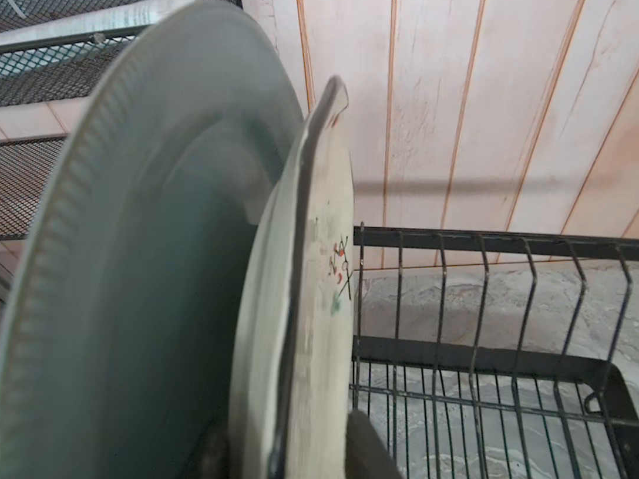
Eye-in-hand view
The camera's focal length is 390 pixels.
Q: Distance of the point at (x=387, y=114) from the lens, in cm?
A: About 38.5 cm.
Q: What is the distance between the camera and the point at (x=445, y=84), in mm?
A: Approximately 363 mm.
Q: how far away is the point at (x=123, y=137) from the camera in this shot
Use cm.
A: Roughly 7.0 cm.
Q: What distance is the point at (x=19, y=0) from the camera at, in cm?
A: 24.5 cm or so.
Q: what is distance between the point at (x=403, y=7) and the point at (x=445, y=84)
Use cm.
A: ~8.1 cm
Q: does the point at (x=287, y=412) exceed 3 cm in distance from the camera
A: yes
